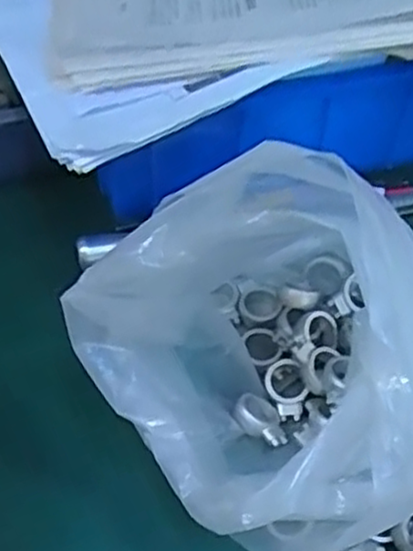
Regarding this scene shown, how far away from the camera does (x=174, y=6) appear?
1.386 ft

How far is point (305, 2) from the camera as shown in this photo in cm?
41.9

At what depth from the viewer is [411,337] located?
0.807 ft

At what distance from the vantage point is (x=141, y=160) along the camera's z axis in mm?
444

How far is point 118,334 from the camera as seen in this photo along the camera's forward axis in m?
0.315

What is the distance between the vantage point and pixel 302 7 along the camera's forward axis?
1.363ft

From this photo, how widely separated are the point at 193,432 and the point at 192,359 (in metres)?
0.042

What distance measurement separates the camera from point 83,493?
353 mm

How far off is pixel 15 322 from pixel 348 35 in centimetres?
24.7

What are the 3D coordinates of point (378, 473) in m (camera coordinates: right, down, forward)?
(0.062, 0.071, 0.240)

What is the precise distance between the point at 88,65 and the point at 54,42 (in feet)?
0.090

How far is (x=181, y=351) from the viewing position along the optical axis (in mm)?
352

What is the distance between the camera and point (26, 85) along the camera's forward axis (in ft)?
1.353

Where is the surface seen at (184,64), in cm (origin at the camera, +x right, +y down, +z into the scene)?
(-1.1, -10.6, 40.1)

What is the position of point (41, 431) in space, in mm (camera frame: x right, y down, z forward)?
(-91, 87, 379)

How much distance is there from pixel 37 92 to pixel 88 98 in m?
0.030

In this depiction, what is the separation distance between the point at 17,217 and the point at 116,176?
0.072 m
